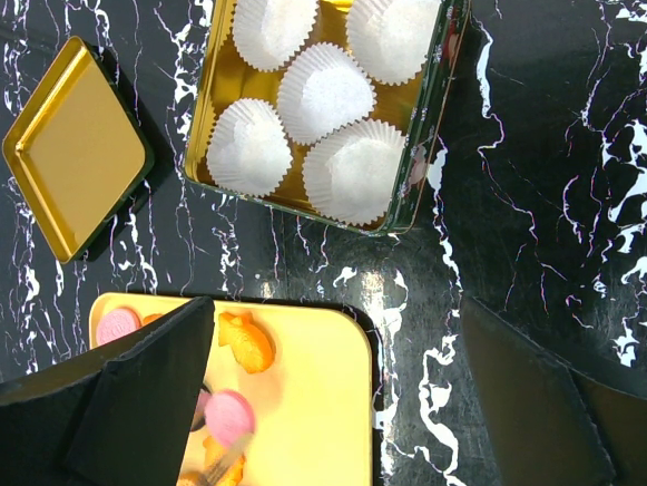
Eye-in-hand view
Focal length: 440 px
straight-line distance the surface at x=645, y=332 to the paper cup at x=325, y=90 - 25.0 centimetres
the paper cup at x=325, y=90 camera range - 30.0 centimetres
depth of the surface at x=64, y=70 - 47.1 centimetres
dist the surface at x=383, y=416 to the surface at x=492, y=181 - 18.6 centimetres
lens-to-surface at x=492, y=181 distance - 28.2 centimetres
